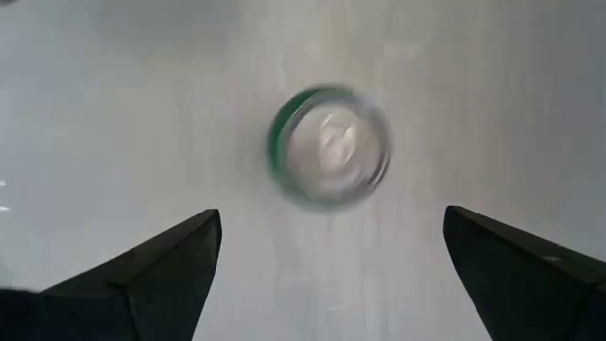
### The surface at 203,37 is how far from the camera? In cm, please. Format: JSON
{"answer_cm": 25.3}

### Give the depth of the surface at 553,276 relative to the camera. In cm, please. Format: JSON
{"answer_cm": 6.5}

### So how far away from us is the surface at 451,131 in this picture? In cm, please. Format: JSON
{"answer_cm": 28.0}

### The surface at 281,78 closer than the surface at 495,278? Format: JSON
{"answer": false}

### Depth of the surface at 122,110 from the viewer? In cm, please. Format: JSON
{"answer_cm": 25.2}

### Along the viewing direction, how far away is the surface at 294,136? In cm, please. Format: JSON
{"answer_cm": 26.7}

### what is distance between the surface at 281,78 and the surface at 203,37
In cm, please. Format: JSON
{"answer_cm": 6.9}

